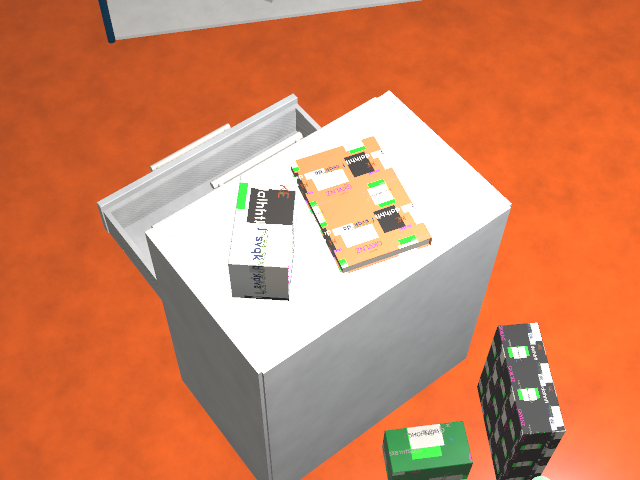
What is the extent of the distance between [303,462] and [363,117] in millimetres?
512

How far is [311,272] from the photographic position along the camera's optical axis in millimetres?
1161

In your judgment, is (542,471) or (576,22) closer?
(542,471)

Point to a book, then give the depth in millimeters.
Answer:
(359,205), 1198 millimeters

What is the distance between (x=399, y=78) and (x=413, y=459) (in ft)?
2.723

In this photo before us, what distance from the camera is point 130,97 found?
1882 mm

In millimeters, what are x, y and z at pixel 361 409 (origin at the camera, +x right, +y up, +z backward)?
(61, -250, -1403)

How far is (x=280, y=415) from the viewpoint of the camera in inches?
47.60

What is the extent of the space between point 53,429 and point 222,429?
26.8cm

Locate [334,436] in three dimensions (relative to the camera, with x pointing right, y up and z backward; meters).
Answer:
(0.021, -0.291, -1.410)

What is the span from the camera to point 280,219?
1113 millimetres

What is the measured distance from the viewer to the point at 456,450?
4.617 ft

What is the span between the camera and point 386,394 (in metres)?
1.430

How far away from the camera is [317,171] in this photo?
4.029ft

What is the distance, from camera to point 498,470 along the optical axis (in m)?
1.433

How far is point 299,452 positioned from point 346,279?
0.331 meters

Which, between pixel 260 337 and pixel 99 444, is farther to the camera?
pixel 99 444

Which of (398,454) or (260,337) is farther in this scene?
(398,454)
